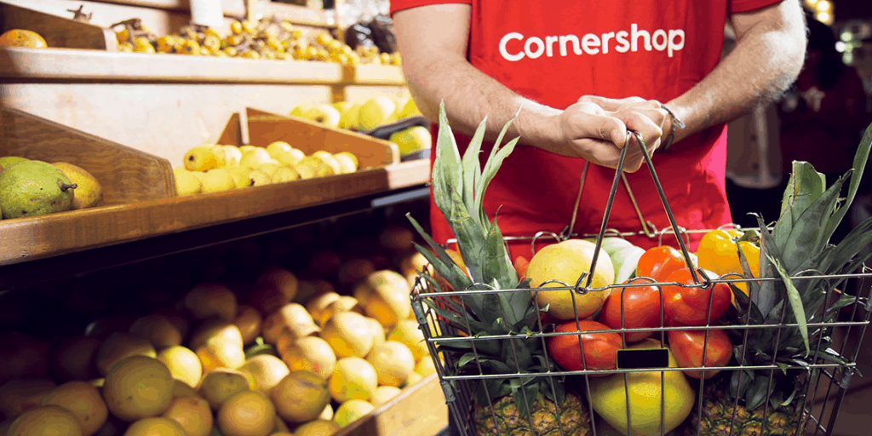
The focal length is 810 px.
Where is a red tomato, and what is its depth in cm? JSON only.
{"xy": [590, 343], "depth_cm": 101.8}
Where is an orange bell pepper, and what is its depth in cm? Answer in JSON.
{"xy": [728, 255], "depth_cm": 109.7}
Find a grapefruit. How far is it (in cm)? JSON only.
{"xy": [570, 274], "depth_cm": 106.1}
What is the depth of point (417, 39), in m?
1.421
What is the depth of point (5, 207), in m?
1.415
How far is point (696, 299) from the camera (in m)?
1.016
